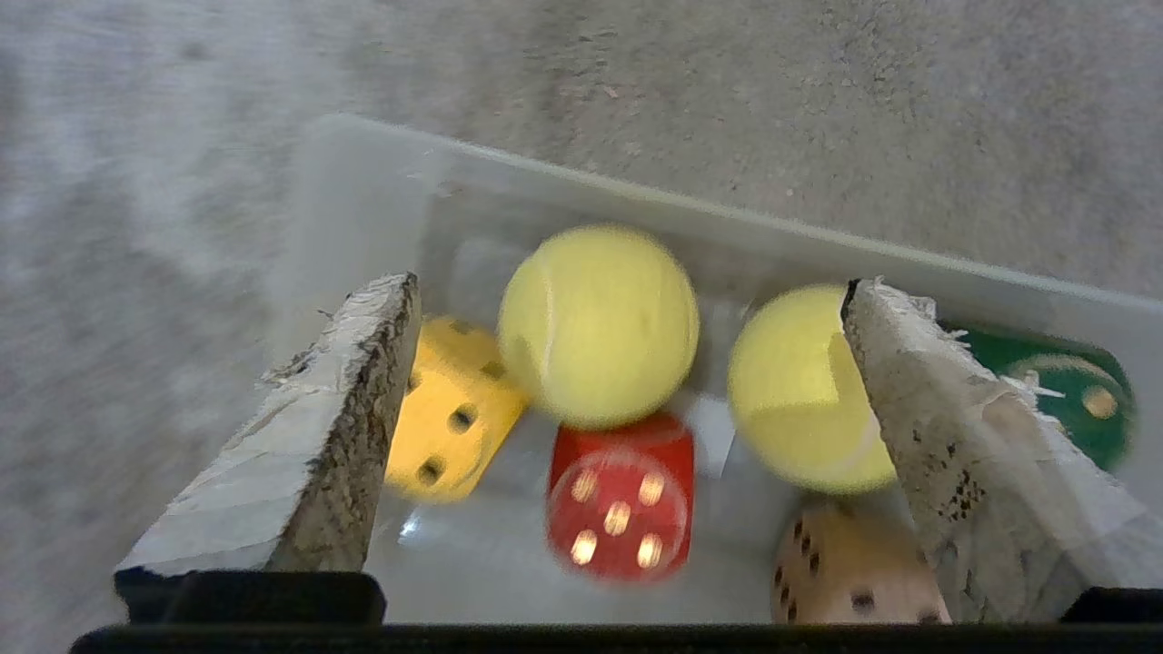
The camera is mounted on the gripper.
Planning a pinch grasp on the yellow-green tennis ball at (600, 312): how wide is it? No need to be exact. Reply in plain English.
Something like 6 centimetres.
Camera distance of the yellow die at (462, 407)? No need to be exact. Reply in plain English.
Maybe 19 centimetres.
